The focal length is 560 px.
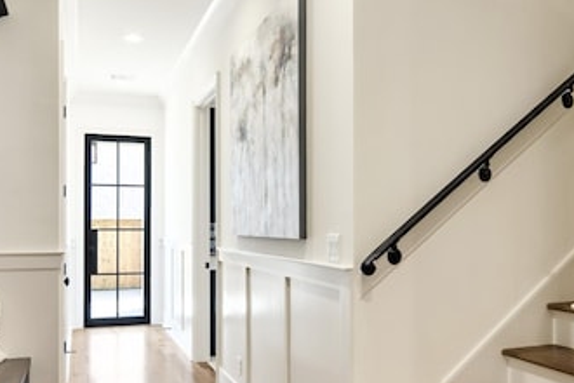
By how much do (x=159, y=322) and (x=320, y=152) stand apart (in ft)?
15.9

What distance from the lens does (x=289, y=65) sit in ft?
8.95

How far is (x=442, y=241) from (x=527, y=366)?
583 mm

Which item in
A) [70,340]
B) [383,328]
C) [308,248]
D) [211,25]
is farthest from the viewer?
[70,340]

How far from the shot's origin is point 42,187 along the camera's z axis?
3.20m

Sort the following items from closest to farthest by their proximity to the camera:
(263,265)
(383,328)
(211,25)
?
(383,328), (263,265), (211,25)

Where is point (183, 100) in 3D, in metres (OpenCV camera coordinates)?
(-1.00, -0.85, 5.38)

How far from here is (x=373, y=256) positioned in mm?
2091

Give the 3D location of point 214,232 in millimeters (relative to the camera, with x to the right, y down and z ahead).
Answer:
(-662, 377, 5032)

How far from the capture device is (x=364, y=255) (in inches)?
84.3

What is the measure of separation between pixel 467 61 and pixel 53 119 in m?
2.26

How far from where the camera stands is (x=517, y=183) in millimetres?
2391

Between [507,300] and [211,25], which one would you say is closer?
[507,300]

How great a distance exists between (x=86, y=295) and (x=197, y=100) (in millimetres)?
3084

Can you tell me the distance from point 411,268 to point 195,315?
3.05 metres

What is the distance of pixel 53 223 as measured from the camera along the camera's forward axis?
3.21 meters

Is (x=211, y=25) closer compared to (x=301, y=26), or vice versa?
(x=301, y=26)

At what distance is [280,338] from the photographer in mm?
2847

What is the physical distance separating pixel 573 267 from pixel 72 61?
4.50 meters

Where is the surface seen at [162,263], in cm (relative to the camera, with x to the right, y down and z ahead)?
(-148, 86, 649)

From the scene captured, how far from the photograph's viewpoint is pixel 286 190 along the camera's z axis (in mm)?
2718

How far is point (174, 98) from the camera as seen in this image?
5869 mm

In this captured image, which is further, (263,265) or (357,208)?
(263,265)
